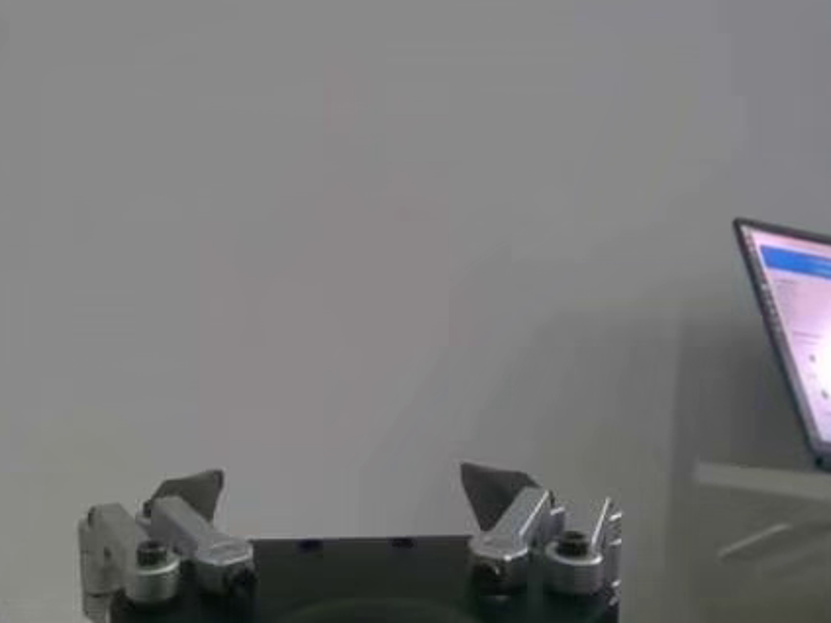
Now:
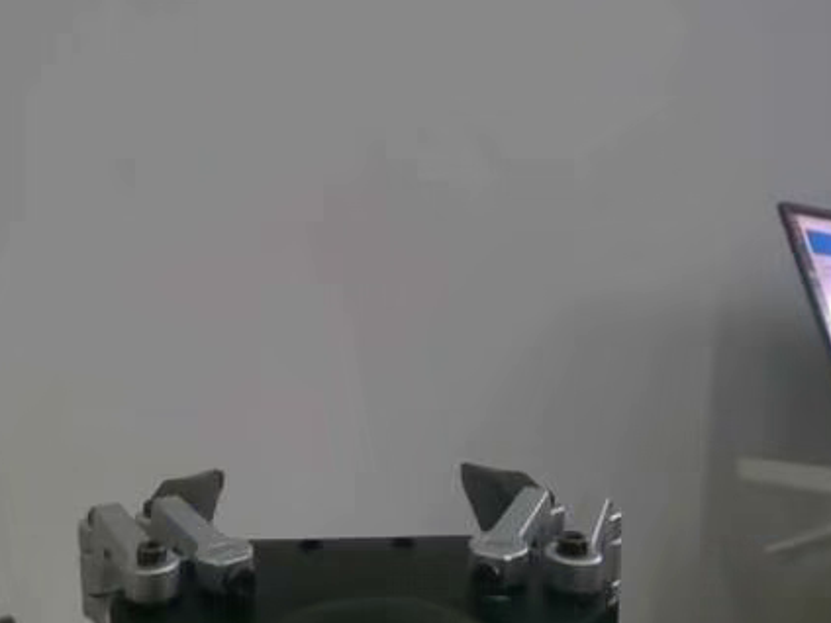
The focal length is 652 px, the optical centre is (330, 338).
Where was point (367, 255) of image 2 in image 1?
[337, 262]
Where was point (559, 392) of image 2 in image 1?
[523, 398]
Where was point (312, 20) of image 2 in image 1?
[288, 39]
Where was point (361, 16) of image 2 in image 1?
[335, 36]
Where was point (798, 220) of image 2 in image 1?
[752, 236]
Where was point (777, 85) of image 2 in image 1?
[735, 108]
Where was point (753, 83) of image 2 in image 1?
[713, 106]
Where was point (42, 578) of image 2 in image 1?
[12, 569]
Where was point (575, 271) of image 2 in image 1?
[539, 281]
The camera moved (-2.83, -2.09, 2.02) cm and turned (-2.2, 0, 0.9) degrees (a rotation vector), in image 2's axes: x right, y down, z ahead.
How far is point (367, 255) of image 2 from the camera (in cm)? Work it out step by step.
Match in image 1: (337, 262)
Lens distortion: small
Corrected for the turn = (337, 262) rotated by (2.2, 0, -0.9) degrees = (336, 236)
Shift in x = 336 - 367 = -31 px
Pixels from centre = 336 - 330 = 6 px
Depth = (focal length · move right - pixels from centre · move ahead) / shift = (652 · (-2.83) - 6 · 2.02) / (-31) = (-1845.16 - 12.12) / (-31) = -1857.28 / (-31) = 59.9 cm
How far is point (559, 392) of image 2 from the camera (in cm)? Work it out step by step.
Match in image 1: (523, 398)
Lens distortion: small
Corrected for the turn = (523, 398) rotated by (2.2, 0, -0.9) degrees = (523, 370)
Shift in x = 523 - 559 = -36 px
Pixels from centre = 523 - 330 = 193 px
Depth = (focal length · move right - pixels from centre · move ahead) / shift = (652 · (-2.83) - 193 · 2.02) / (-36) = (-1845.16 - 389.86) / (-36) = -2235.02 / (-36) = 62.1 cm
